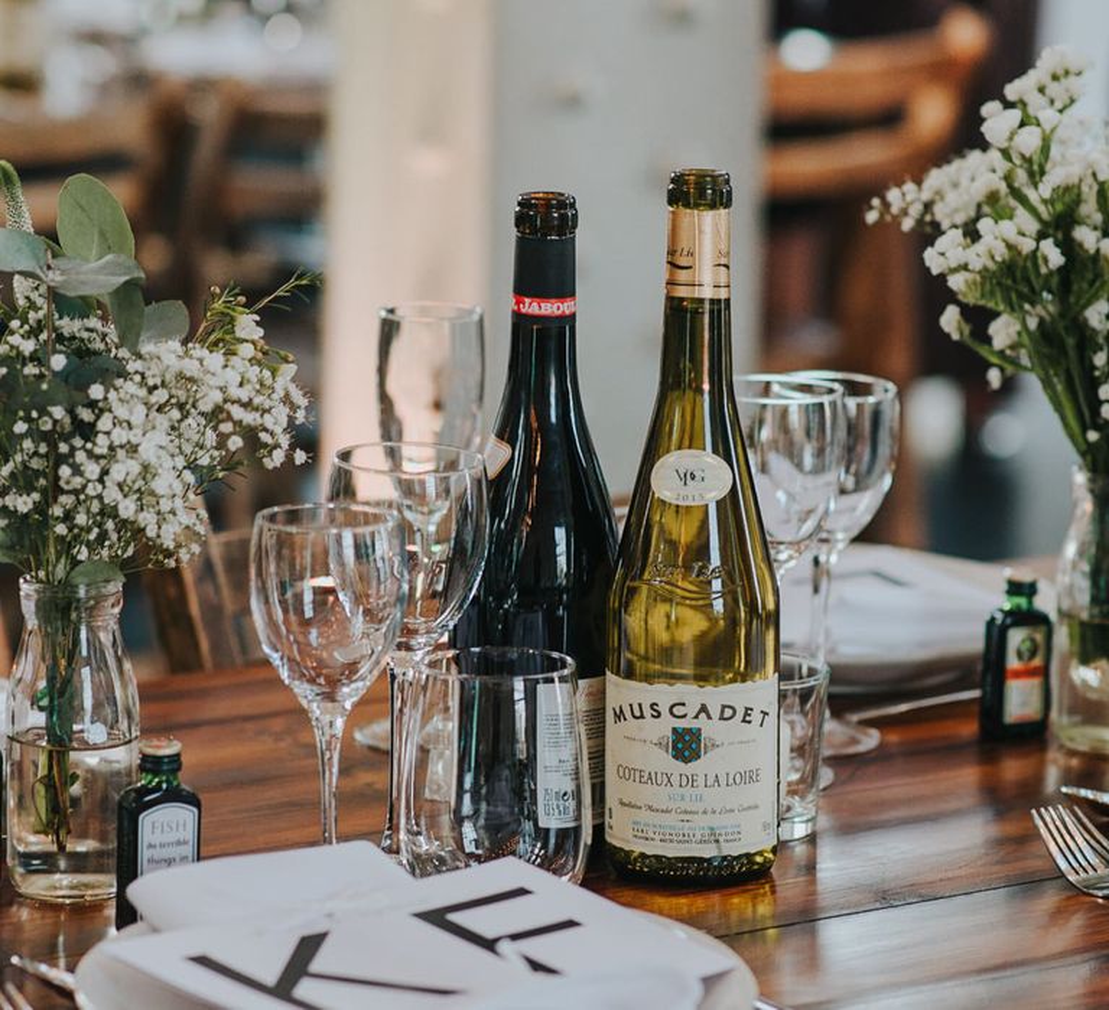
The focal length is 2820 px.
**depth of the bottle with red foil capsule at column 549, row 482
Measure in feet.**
4.4 feet

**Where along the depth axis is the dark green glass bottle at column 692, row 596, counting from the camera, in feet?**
4.2 feet

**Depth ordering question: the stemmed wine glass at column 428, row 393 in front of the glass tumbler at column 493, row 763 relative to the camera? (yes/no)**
No

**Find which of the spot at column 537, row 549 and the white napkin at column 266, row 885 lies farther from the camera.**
The spot at column 537, row 549

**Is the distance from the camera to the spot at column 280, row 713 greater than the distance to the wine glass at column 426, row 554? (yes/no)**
Yes

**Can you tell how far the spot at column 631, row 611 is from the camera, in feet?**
4.2 feet

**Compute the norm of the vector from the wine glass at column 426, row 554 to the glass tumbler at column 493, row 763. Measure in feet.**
0.3 feet

